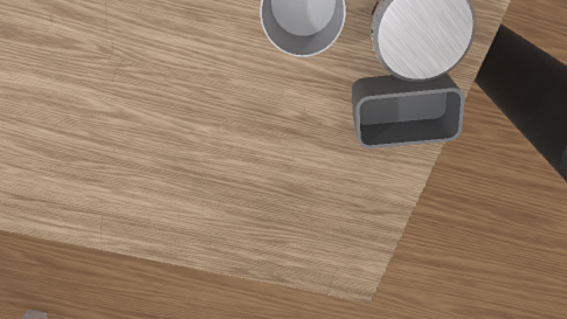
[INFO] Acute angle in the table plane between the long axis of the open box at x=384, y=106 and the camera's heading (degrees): 78
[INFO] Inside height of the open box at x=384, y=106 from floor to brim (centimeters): 4.6
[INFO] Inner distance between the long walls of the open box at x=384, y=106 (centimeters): 4.4
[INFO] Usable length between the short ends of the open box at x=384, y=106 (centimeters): 8.7
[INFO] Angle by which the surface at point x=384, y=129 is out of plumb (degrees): 1
